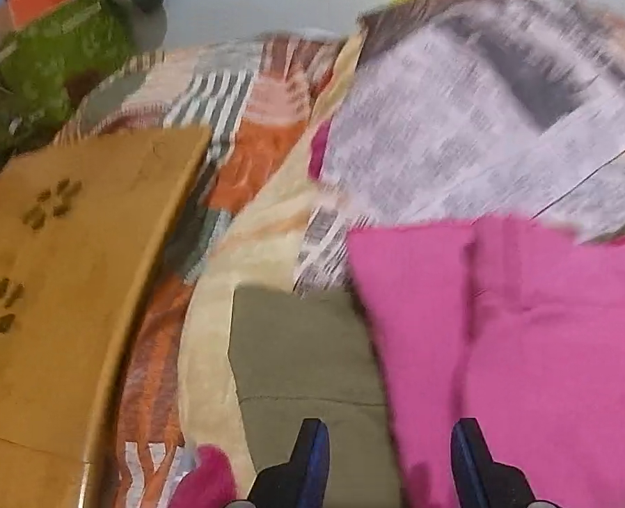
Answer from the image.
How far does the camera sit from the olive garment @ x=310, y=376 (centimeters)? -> ~19.0 cm
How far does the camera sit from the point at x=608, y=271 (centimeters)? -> ~18.8 cm
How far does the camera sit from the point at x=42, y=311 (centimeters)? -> ~30.6 cm
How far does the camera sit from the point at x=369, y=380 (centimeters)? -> ~19.2 cm
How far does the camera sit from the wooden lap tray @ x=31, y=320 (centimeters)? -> ~30.1 cm
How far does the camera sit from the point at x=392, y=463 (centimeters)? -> ~16.3 cm
